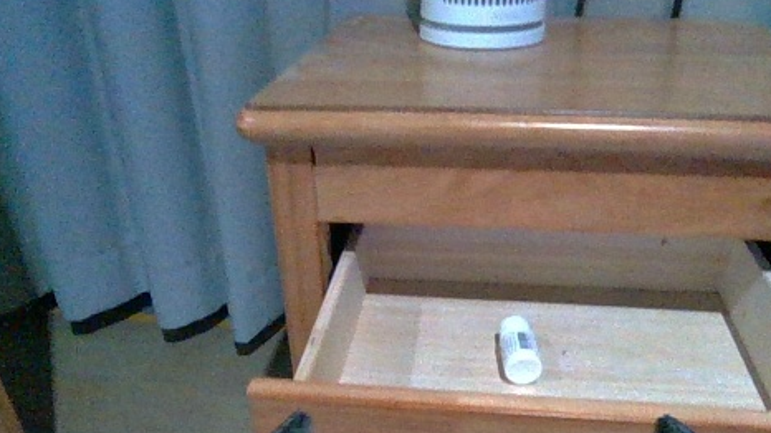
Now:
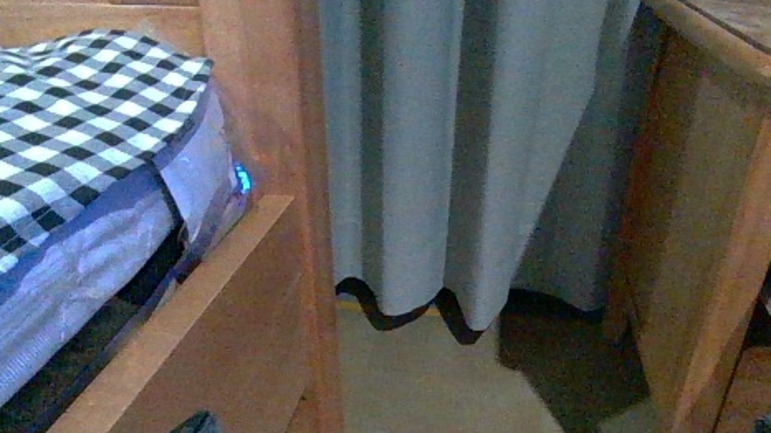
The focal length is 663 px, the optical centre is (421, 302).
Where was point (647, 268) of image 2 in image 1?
hidden
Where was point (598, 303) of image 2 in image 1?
hidden
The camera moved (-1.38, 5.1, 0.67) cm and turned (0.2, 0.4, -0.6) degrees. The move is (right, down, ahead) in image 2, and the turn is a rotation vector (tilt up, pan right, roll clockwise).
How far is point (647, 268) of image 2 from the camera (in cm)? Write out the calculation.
Same point in image 1: hidden, so can't triangulate
Depth: about 75.4 cm
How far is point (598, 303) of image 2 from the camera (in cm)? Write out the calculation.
Same point in image 1: hidden, so can't triangulate
Depth: about 100.3 cm
